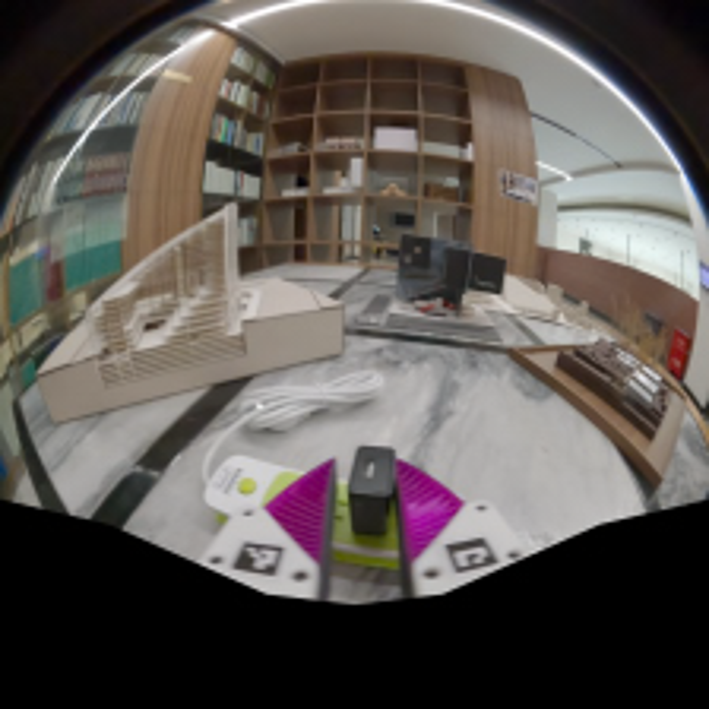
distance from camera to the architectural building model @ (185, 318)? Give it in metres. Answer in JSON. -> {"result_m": 0.314}
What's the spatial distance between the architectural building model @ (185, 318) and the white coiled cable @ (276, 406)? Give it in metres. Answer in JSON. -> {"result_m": 0.176}
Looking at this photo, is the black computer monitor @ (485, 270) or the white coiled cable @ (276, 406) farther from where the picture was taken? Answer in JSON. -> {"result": "black computer monitor"}
